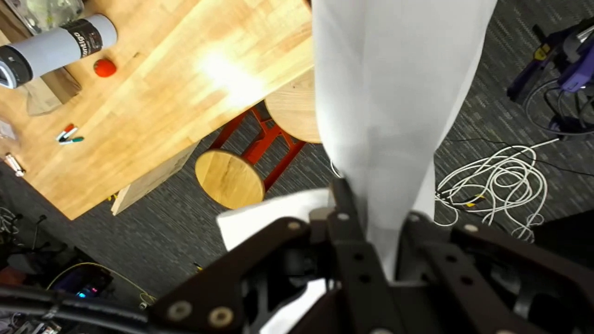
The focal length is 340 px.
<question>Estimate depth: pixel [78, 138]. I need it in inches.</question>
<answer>45.0 in</answer>
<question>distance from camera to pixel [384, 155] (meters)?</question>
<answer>0.154 m</answer>
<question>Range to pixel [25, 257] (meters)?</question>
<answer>4.145 m</answer>
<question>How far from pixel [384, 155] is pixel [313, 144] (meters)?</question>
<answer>1.892 m</answer>
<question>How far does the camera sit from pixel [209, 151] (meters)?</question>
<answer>1.465 m</answer>
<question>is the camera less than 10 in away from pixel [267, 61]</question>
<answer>no</answer>
